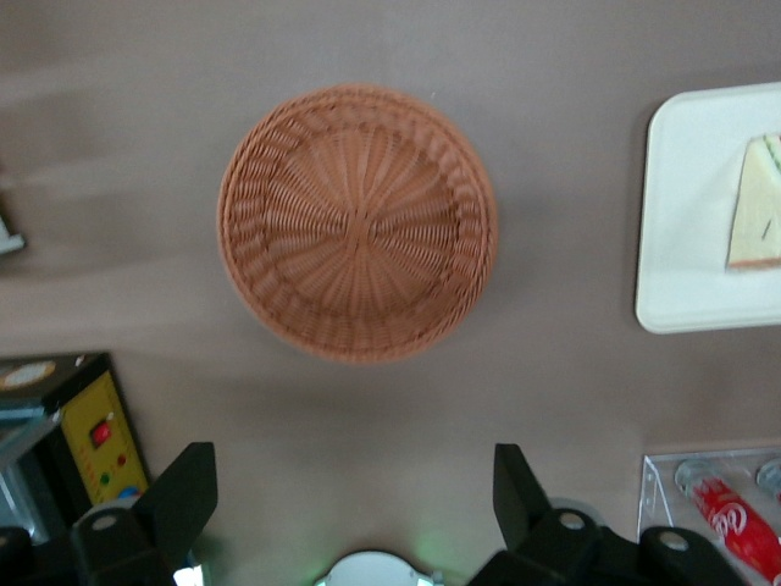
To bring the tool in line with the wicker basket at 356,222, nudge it left.
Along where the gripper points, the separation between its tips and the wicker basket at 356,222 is 39 centimetres.
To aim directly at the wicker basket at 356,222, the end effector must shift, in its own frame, up.
